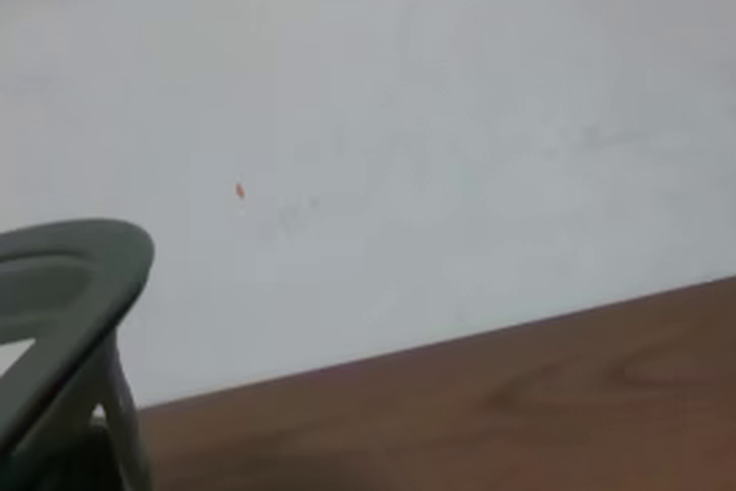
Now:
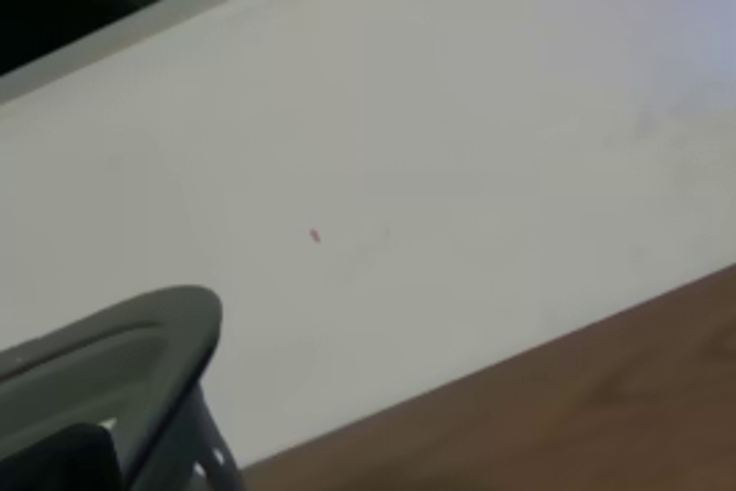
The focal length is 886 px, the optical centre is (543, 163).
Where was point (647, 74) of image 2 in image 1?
[602, 95]
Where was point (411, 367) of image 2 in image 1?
[311, 341]
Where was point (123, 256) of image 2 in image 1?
[33, 176]
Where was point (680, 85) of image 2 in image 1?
[631, 112]
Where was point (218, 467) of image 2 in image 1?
[119, 414]
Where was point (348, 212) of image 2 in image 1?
[278, 175]
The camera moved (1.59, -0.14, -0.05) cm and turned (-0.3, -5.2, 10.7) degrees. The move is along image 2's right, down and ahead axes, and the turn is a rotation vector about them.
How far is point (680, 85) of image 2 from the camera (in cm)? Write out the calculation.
Match in image 1: (631, 112)
Lens distortion: small
With the camera's turn undone = (631, 112) rotated by (0.3, 5.2, -10.7) degrees = (701, 83)
Shift in x = 701 - 680 = 21 px
Pixels from centre = 701 - 543 = 158 px
Depth = (focal length * move right - pixels from centre * move ahead) / shift = (886 * 1.59 - 158 * (-0.05)) / 21 = (1408.74 - (-7.9)) / 21 = 1416.64 / 21 = 67.5 cm
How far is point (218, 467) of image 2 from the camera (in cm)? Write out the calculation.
Match in image 1: (119, 414)
Lens distortion: small
With the camera's turn undone = (119, 414) rotated by (0.3, 5.2, -10.7) degrees = (265, 465)
Shift in x = 265 - 218 = 47 px
Pixels from centre = 265 - 543 = -278 px
Depth = (focal length * move right - pixels from centre * move ahead) / shift = (886 * 1.59 - (-278) * (-0.05)) / 47 = (1408.74 - 13.9) / 47 = 1394.84 / 47 = 29.7 cm
